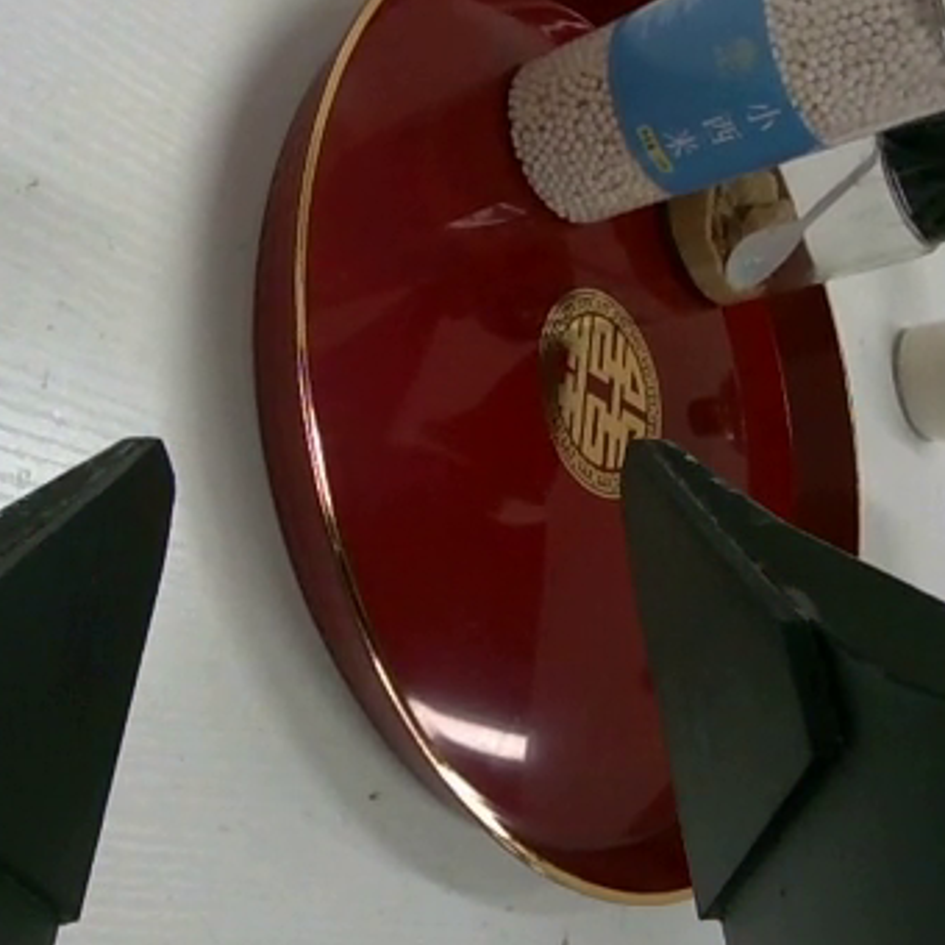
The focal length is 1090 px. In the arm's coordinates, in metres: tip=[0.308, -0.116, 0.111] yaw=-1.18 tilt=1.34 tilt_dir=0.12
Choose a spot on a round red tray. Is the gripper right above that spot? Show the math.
Round red tray: at (468, 354)
Spot straight below the gripper: (30, 540)
Error right in the picture ~ 0.123 m
Error up in the picture ~ 0.067 m
Picture right, in the arm's axes = (cos(yaw), sin(yaw)) = (cos(-1.18), sin(-1.18)) = (0.381, -0.925)
Picture up, in the arm's axes = (-sin(yaw), cos(yaw)) = (0.925, 0.381)
Move = error right * picture right + error up * picture up = 0.123 * (0.381, -0.925) + 0.067 * (0.925, 0.381) = (0.109, -0.088) m
Target = tip + move = (0.308, -0.116) + (0.109, -0.088) = (0.417, -0.204) m
Length of the move = sqrt(0.109**2 + (-0.088)**2) = 0.140 m
Lined up (within 0.02 m)? 0.140 >= 0.02, so no
